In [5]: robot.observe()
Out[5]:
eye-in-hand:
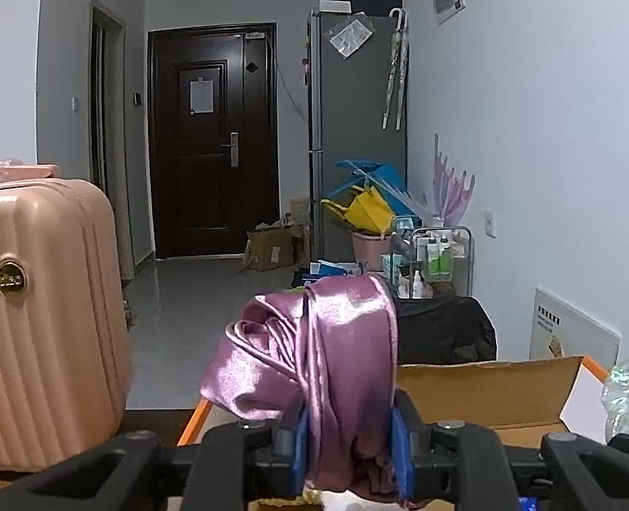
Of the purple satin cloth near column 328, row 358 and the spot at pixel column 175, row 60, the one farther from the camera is the spot at pixel column 175, row 60.
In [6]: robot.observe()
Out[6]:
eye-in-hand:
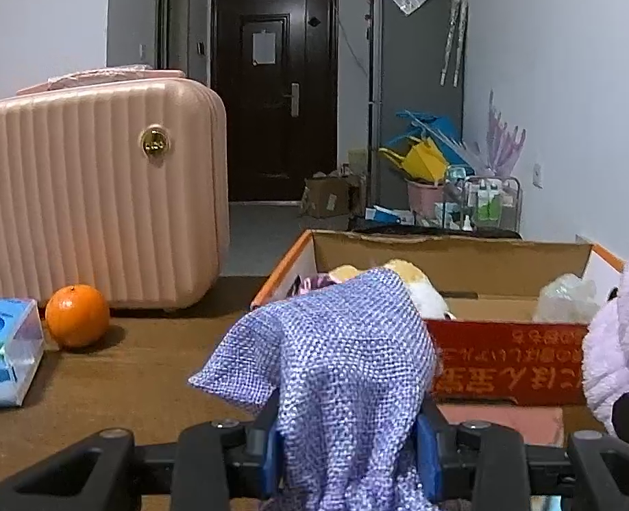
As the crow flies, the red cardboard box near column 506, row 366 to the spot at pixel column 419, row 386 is 23 cm.
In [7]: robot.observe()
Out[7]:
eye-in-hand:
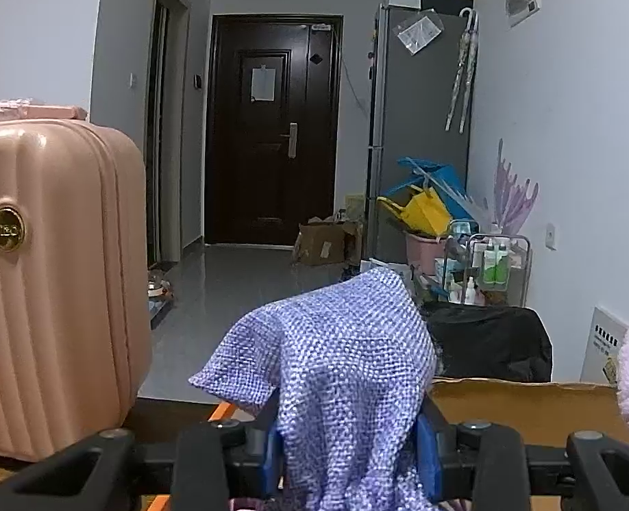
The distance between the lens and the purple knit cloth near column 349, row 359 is 13 cm.
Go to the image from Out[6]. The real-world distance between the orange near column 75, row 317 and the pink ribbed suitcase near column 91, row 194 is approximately 12 cm.
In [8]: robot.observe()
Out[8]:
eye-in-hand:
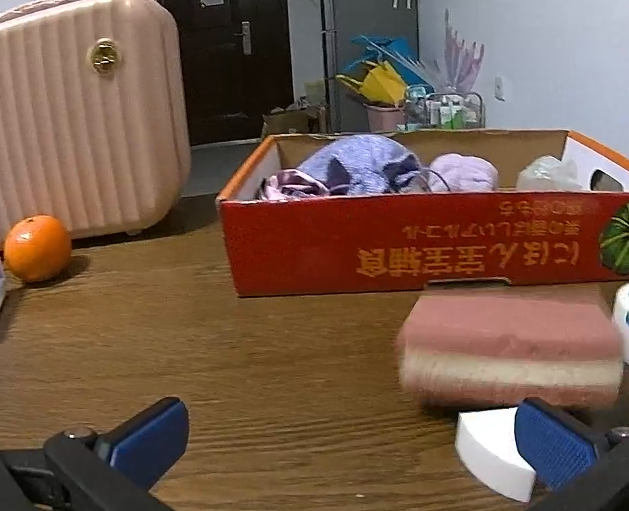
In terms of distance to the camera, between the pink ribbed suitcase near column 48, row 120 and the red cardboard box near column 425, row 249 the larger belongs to the pink ribbed suitcase.
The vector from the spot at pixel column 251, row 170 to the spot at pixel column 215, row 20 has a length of 450 cm.
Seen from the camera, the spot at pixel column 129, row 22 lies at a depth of 40 cm.
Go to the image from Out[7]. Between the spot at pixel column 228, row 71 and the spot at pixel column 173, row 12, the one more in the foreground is the spot at pixel column 173, row 12.
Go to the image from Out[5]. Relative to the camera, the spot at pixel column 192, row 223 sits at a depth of 469 cm.
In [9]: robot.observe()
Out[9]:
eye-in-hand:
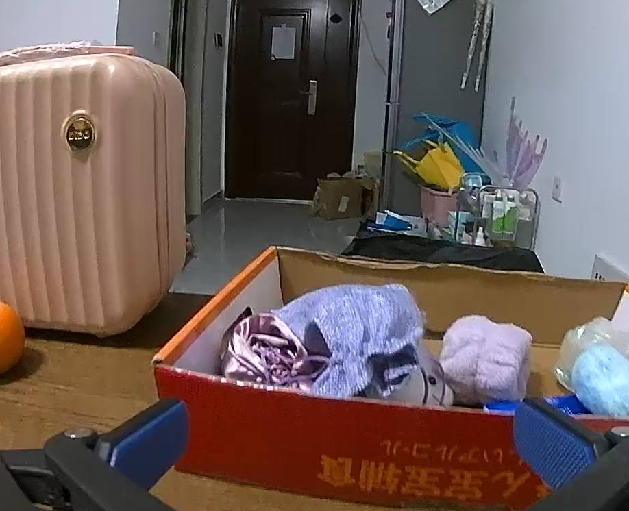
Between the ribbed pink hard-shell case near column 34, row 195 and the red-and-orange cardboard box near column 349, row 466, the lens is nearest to the red-and-orange cardboard box.
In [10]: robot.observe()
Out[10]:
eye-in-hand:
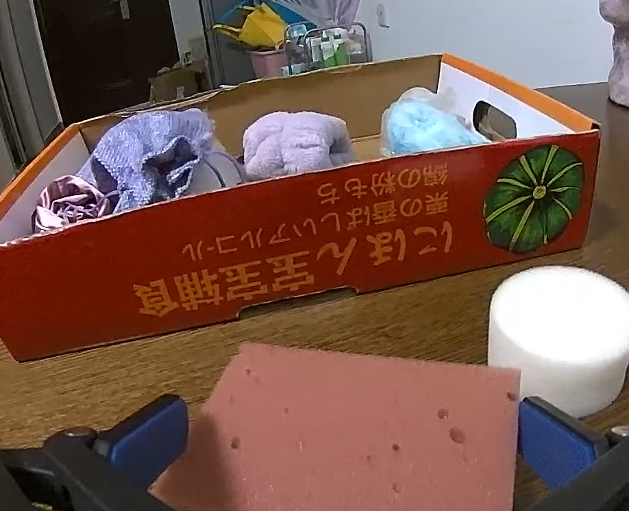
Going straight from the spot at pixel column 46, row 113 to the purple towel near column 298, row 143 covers 443 cm.
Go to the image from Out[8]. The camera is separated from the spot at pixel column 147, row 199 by 47 cm.
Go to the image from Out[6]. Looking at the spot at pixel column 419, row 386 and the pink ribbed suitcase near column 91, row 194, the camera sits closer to the spot at pixel column 419, row 386.
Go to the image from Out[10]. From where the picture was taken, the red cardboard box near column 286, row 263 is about 24 cm away.
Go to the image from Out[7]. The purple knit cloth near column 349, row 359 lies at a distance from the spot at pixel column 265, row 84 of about 461 cm.
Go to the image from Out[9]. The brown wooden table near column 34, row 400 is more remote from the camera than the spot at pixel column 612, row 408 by 7 cm.
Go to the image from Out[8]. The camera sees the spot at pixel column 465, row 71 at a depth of 212 cm.
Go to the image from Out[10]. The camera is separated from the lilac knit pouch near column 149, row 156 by 22 cm.
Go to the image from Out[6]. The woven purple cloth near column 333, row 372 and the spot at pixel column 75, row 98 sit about 44 cm from each other.
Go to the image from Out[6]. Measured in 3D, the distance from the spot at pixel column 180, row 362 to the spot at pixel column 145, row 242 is 13 cm.
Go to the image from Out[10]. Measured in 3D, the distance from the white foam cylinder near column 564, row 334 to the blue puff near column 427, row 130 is 15 cm.
